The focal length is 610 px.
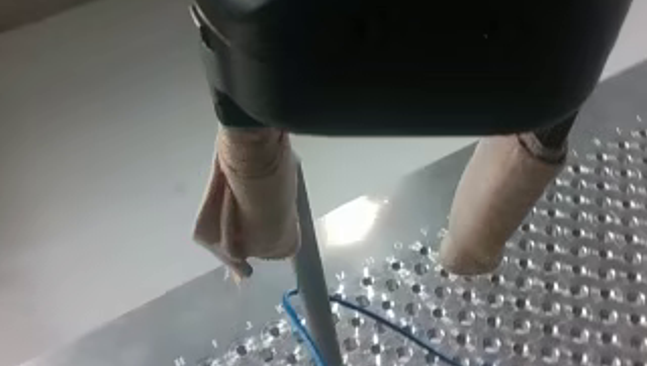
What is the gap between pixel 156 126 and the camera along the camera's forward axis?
1.666 m

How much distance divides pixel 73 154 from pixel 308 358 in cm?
144.6

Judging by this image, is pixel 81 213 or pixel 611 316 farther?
pixel 81 213

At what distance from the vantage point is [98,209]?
4.791ft

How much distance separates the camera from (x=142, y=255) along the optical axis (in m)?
1.350

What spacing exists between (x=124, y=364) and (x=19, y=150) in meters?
1.493

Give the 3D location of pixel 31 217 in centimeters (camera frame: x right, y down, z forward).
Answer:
(-68.1, 8.1, 146.0)

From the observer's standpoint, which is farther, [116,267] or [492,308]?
[116,267]

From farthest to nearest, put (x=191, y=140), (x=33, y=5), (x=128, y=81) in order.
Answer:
(x=33, y=5), (x=128, y=81), (x=191, y=140)

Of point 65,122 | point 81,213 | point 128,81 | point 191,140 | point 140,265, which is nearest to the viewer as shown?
point 140,265

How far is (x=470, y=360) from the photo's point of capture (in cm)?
30.7

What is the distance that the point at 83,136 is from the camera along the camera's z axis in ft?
5.457

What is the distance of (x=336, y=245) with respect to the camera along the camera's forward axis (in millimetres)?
375

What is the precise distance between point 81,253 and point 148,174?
0.838 feet

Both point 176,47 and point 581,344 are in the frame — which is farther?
point 176,47

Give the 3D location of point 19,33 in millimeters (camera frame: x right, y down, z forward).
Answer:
(-1036, -509, 2146)

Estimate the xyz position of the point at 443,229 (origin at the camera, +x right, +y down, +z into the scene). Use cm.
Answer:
(7.3, 2.8, 37.2)

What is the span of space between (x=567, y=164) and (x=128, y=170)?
4.314 feet

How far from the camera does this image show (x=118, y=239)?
1391 mm

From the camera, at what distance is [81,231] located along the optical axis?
4.648ft

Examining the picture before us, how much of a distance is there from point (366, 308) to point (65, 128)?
5.098 feet

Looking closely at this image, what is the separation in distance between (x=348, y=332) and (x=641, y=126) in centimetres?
25.4

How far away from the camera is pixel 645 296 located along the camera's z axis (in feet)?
1.049
